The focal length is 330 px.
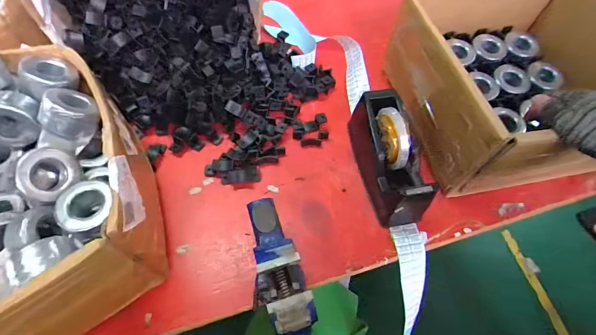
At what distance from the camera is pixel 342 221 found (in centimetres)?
49.4

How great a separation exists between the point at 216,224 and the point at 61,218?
21.4cm

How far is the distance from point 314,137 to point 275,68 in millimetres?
157

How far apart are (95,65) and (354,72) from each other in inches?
17.84

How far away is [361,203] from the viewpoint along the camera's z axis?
50.3 cm

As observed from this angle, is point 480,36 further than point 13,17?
Yes

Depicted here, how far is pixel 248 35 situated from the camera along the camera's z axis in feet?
2.010

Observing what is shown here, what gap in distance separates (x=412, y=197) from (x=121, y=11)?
57.0 centimetres

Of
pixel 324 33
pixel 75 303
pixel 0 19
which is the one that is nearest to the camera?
pixel 75 303

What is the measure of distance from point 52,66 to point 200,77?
200mm

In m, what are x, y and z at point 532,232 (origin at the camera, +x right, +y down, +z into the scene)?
(0.335, 0.092, 0.474)

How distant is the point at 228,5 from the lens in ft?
1.951

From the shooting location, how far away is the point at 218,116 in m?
0.564

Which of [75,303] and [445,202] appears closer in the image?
[75,303]

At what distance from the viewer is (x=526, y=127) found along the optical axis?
17.84 inches

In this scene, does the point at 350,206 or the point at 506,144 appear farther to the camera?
the point at 350,206

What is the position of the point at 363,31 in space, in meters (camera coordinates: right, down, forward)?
(0.143, -0.299, 0.732)

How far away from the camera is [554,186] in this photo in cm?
52.0

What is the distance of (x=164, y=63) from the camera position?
0.563 m

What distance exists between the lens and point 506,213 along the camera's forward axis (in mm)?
557

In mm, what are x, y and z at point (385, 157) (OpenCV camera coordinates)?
(130, -14, 491)

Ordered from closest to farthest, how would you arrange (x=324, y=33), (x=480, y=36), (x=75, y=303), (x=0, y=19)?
1. (x=75, y=303)
2. (x=0, y=19)
3. (x=480, y=36)
4. (x=324, y=33)

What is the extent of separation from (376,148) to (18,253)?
1.450ft
